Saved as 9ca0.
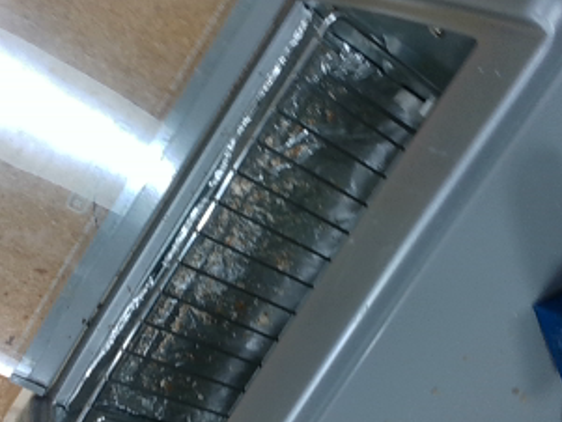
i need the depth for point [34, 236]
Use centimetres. 39.4 cm
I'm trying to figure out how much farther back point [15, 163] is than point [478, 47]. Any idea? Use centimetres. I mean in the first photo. 18.3 cm
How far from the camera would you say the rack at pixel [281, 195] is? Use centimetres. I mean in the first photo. 36.1 cm
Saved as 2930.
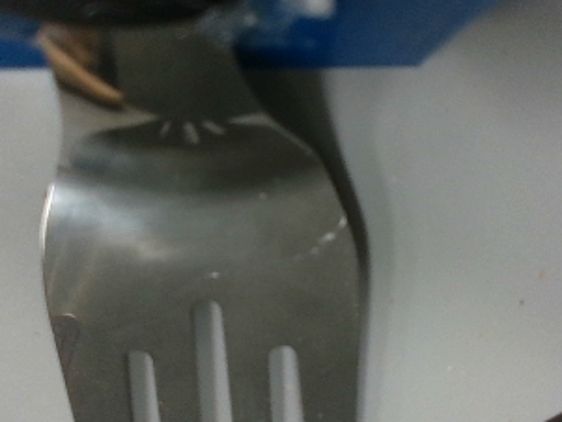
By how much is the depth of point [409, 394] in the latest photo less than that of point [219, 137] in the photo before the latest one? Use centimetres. 23.0 cm
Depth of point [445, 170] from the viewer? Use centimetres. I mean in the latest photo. 7.6 cm
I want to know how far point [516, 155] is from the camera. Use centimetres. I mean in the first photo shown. 18.5 cm
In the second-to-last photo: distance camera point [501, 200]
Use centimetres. 18.9 cm
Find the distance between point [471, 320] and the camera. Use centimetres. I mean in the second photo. 8.5 cm
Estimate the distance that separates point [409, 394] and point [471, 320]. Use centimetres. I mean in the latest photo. 1.6 cm
